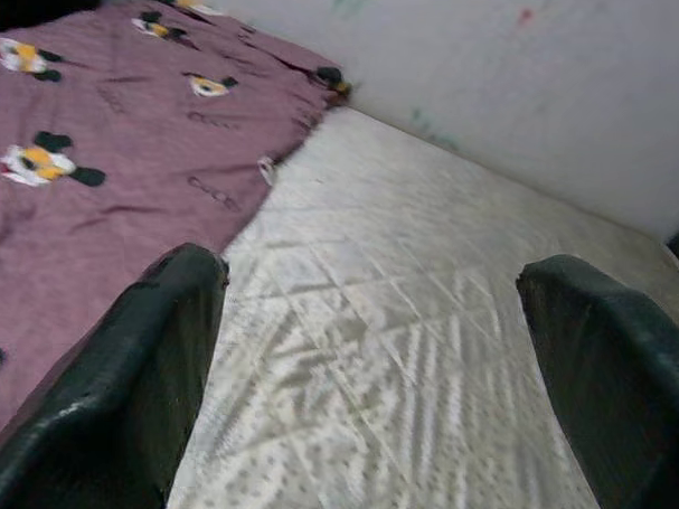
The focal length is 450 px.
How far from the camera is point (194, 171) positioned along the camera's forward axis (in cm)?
72.0

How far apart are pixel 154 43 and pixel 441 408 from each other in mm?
991

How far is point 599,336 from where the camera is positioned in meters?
0.073

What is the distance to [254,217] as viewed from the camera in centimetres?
72.1

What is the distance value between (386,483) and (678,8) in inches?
47.82

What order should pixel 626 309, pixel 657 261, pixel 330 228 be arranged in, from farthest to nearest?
pixel 657 261
pixel 330 228
pixel 626 309

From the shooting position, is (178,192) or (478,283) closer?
(178,192)

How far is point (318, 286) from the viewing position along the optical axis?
0.648 meters

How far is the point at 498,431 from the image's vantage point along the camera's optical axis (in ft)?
1.840

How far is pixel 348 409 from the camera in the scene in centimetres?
50.7

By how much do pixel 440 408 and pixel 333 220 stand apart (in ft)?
1.207

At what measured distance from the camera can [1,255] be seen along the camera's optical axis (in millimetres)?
481

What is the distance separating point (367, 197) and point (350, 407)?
0.486 metres

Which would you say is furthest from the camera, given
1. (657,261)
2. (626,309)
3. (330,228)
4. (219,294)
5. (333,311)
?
(657,261)

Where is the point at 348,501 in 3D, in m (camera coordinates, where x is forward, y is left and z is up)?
(0.429, -0.008, -0.231)

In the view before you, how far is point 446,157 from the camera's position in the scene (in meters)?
1.236

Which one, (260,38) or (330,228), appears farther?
(260,38)

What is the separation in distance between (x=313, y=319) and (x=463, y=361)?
219 mm

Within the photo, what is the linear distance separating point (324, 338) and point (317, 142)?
565mm

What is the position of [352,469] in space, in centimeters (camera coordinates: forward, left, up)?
(45.5, -1.3, -21.3)

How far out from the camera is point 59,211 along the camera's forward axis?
56.0cm

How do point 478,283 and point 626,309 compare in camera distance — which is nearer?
point 626,309

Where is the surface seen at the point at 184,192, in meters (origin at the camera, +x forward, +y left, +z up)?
(0.671, 0.229, 0.090)
